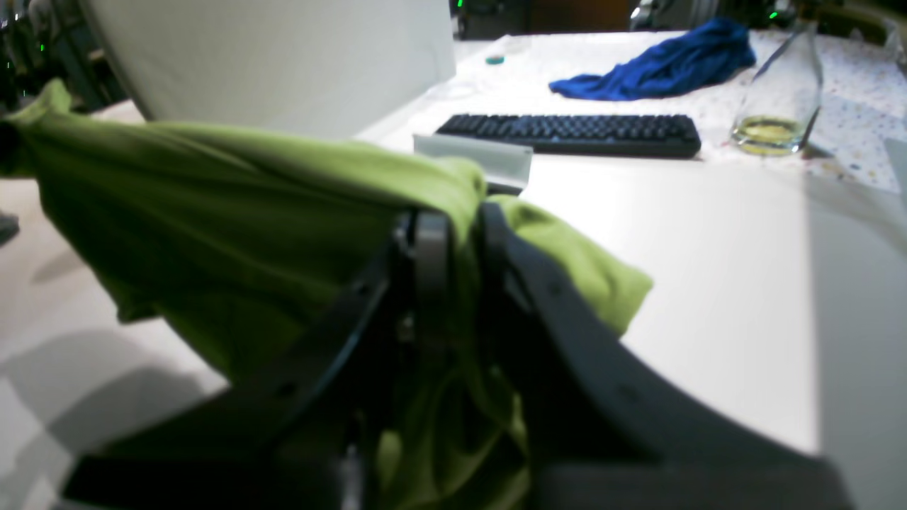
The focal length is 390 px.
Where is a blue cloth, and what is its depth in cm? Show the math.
Location: (694, 61)
Opposite edges: (593, 99), (748, 38)
Size in the image = sqrt((748 - 593)**2 + (99 - 38)**2) = 167 px
True size ~ 36.5 cm
Distance from the camera = focal length * true size / size in the image = 390 * 36.5 / 167 = 85.2 cm
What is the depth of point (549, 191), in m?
0.547
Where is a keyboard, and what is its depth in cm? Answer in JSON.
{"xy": [599, 135], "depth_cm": 62.7}
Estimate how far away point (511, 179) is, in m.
0.585
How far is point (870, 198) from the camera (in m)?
0.462
